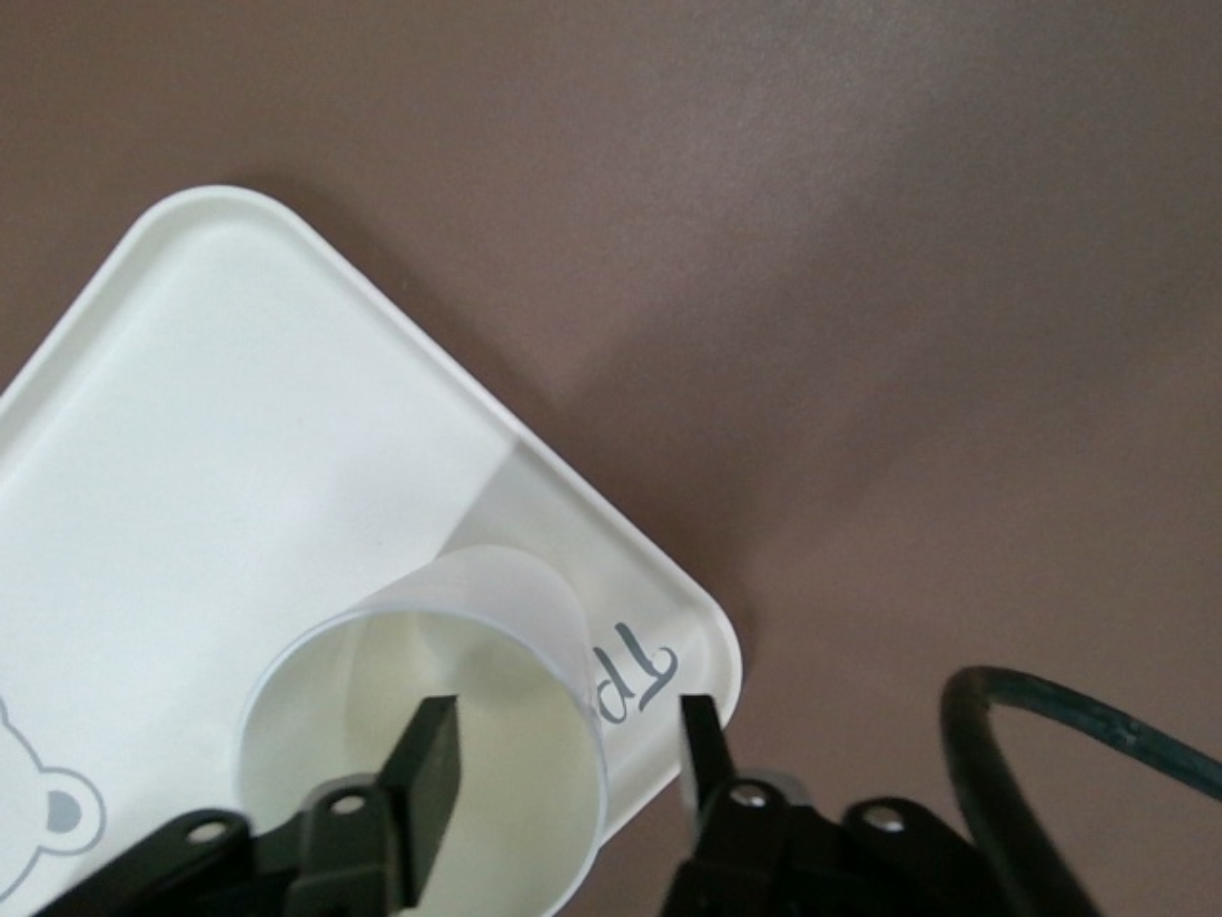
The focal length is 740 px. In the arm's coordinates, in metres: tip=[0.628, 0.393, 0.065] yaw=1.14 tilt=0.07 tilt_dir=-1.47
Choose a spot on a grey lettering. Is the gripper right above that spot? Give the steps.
Grey lettering: pixel (623, 669)
Spot straight below the gripper: (587, 639)
Error right in the image ≈ 0.009 m
Error up in the image ≈ -0.016 m
Image right, in the arm's axes = (cos(yaw), sin(yaw)) = (cos(1.14), sin(1.14)) = (0.418, 0.909)
Image up, in the arm's axes = (-sin(yaw), cos(yaw)) = (-0.909, 0.418)
Move = error right · image right + error up · image up = 0.009 · (0.418, 0.909) + (-0.016) · (-0.909, 0.418) = (0.018, 0.001) m
Target = tip + move = (0.628, 0.393) + (0.018, 0.001) = (0.646, 0.394) m
Length of the move = √(0.018² + 0.001²) = 0.018 m
Lined up (within 0.02 m)? 0.018 < 0.02, so yes
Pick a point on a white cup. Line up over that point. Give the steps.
White cup: pixel (516, 751)
Spot straight below the gripper: (587, 639)
Error right in the image ≈ -0.020 m
Error up in the image ≈ -0.030 m
Image right, in the arm's axes = (cos(yaw), sin(yaw)) = (cos(1.14), sin(1.14)) = (0.418, 0.909)
Image up, in the arm's axes = (-sin(yaw), cos(yaw)) = (-0.909, 0.418)
Move = error right · image right + error up · image up = -0.020 · (0.418, 0.909) + (-0.030) · (-0.909, 0.418) = (0.019, -0.031) m
Target = tip + move = (0.628, 0.393) + (0.019, -0.031) = (0.647, 0.362) m
Length of the move = √(0.019² + (-0.031)²) = 0.036 m
Already lined up (within 0.02 m)? 0.036 ≥ 0.02, so no
